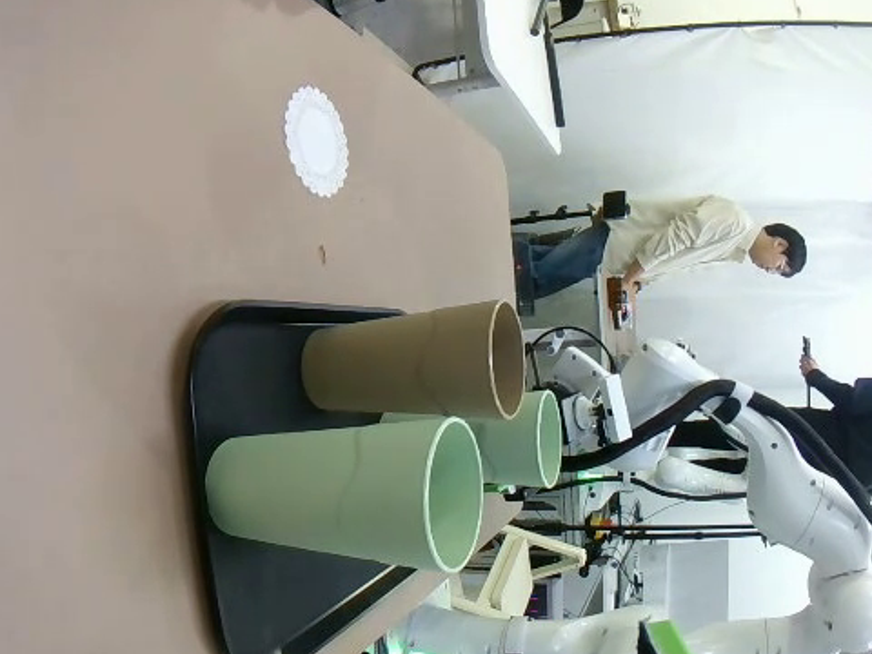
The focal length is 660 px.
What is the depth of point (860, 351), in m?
3.074
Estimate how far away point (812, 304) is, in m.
3.057
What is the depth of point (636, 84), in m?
2.605
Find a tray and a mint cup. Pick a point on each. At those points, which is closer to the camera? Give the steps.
Tray: at (284, 598), depth ≈ 46.6 cm
Mint cup: at (376, 493), depth ≈ 32.0 cm
Comparison: 32.0 < 46.6
Closer to the camera: mint cup
